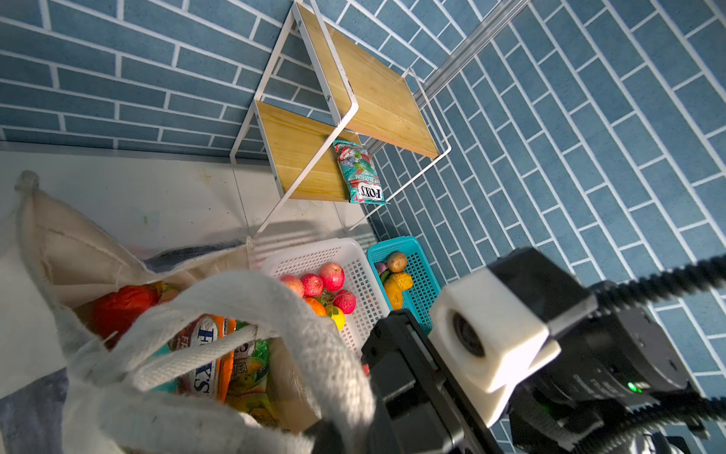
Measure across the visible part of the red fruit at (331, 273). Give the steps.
Physical span ≈ 6.3 cm
Opposite edges: (328, 263), (337, 290)
Span in the image = √((337 - 328)² + (290 - 263)²) = 28 px
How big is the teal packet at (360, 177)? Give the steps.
Physical span ≈ 14.1 cm
Opposite edges: (350, 142), (368, 203)
Span in the image = √((368 - 350)² + (203 - 142)²) = 64 px
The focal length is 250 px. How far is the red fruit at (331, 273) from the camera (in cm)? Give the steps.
Distance from the camera = focal length · physical span / span in the image = 250 · 6.3 / 28 = 56.2 cm
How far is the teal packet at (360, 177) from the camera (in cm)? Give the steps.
Distance from the camera = focal length · physical span / span in the image = 250 · 14.1 / 64 = 55.1 cm
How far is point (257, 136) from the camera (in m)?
0.607
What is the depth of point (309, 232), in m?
0.682
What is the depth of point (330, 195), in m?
0.535
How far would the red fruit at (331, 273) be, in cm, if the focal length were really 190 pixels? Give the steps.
Distance from the camera = focal length · physical span / span in the image = 190 · 6.3 / 28 = 42.8 cm
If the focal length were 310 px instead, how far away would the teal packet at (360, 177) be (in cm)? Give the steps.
Distance from the camera = focal length · physical span / span in the image = 310 · 14.1 / 64 = 68.3 cm
